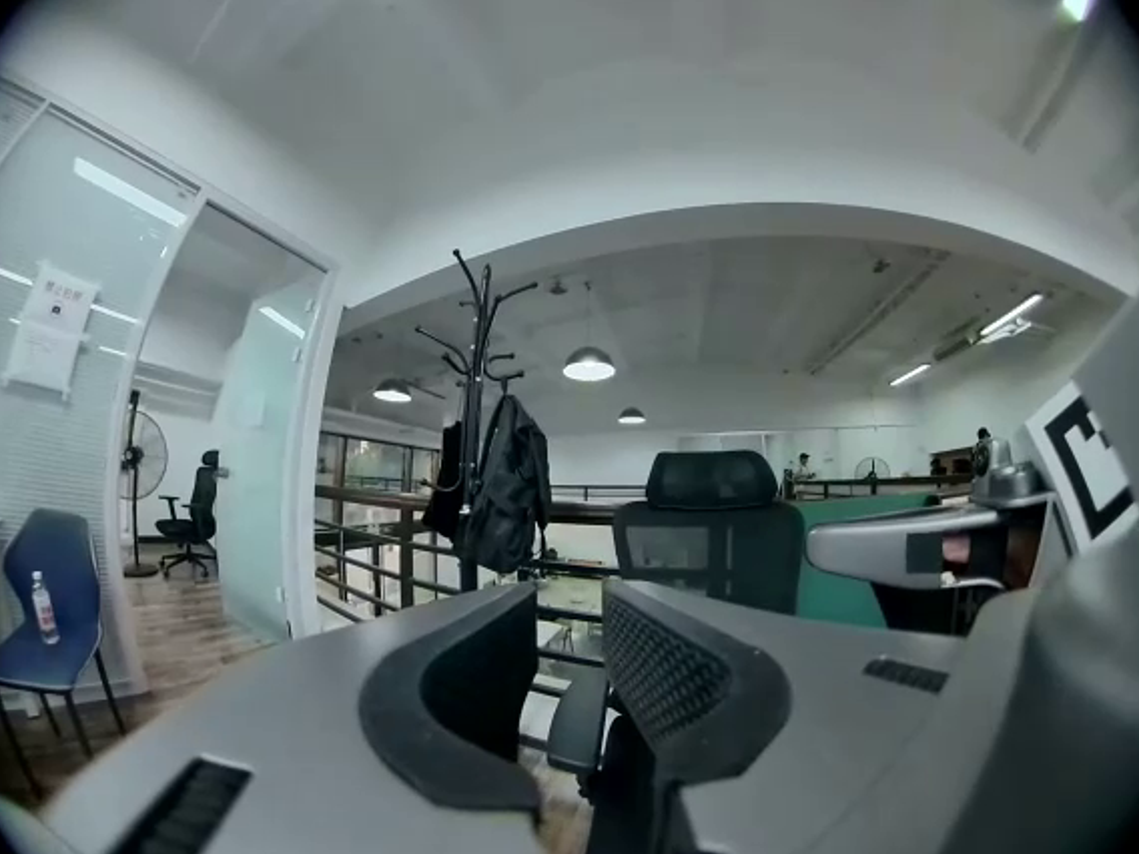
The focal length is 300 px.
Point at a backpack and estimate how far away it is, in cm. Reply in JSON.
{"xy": [498, 534], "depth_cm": 62.7}
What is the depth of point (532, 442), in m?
0.725
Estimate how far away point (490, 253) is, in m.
1.280
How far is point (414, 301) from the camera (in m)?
1.611
